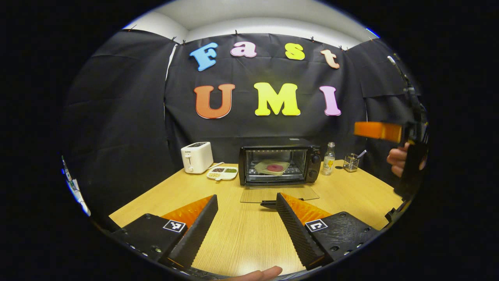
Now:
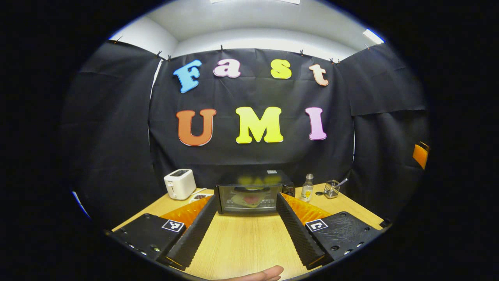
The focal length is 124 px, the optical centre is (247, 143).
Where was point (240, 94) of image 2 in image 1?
[257, 71]
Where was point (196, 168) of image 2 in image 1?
[214, 141]
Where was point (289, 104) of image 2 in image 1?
[304, 82]
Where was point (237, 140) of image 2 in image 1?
[256, 112]
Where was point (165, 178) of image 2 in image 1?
[182, 149]
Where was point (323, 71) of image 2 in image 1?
[334, 55]
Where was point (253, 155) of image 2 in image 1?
[272, 128]
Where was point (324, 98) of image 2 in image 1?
[337, 79]
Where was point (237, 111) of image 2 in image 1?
[255, 85]
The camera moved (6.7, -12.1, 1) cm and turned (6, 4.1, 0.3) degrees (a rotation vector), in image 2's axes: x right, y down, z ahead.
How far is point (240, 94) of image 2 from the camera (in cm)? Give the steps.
Same point in image 1: (257, 71)
Lens distortion: too large to triangulate
Estimated depth ≈ 84.1 cm
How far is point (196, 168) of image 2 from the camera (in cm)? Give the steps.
Same point in image 1: (214, 141)
Lens distortion: too large to triangulate
Estimated depth ≈ 80.9 cm
